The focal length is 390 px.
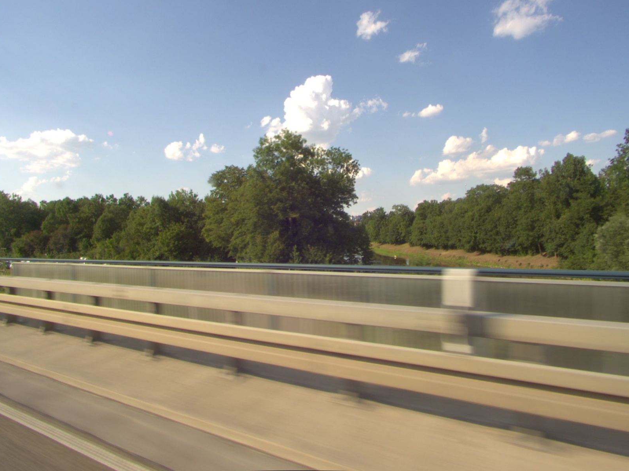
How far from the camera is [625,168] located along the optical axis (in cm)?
7991

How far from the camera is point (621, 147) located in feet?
266

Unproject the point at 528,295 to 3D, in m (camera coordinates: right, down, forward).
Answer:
(1.89, 0.51, 3.50)

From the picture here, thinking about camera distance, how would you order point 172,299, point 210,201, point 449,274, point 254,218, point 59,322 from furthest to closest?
1. point 210,201
2. point 254,218
3. point 59,322
4. point 172,299
5. point 449,274

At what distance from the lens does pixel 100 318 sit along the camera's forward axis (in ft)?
15.9

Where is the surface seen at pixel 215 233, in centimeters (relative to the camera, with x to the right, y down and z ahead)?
(-1395, -32, 5363)

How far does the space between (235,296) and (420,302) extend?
2.13 meters

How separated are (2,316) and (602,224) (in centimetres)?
9361

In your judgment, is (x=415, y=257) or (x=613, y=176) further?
(x=613, y=176)

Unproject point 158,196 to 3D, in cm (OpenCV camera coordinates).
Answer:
(-2939, -702, 7137)

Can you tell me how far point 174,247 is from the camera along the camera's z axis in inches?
2639

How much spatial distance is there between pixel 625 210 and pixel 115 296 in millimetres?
90024

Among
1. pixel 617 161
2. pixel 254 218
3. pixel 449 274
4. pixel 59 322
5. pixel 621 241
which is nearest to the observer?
pixel 449 274

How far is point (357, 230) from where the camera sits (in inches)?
2619

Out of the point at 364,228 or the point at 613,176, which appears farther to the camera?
the point at 613,176

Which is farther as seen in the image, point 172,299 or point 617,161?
point 617,161

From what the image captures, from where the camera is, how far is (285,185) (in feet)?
153

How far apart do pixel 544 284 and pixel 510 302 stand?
31 cm

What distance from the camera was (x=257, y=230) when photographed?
160 ft

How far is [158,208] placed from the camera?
2751 inches

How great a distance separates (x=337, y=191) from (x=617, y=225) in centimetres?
4706

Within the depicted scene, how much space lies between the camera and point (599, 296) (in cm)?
327

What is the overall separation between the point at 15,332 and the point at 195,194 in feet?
241
